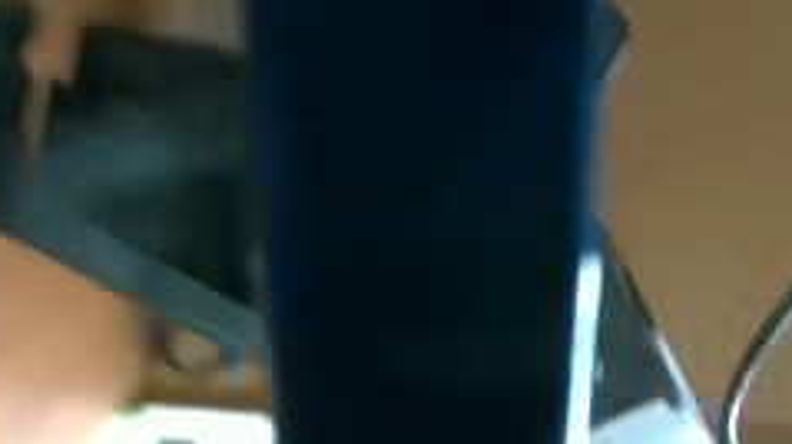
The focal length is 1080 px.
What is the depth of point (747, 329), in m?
0.905
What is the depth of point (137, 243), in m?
0.222
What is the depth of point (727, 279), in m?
0.900
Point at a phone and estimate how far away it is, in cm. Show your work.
Pixel: (425, 147)
Edges: (273, 210), (591, 210)
Span in the image = 591 − 273 = 318 px
Actual span ≈ 1.6 cm
Depth = focal length × actual span / span in the image = 1080 × 1.6 / 318 = 5.4 cm
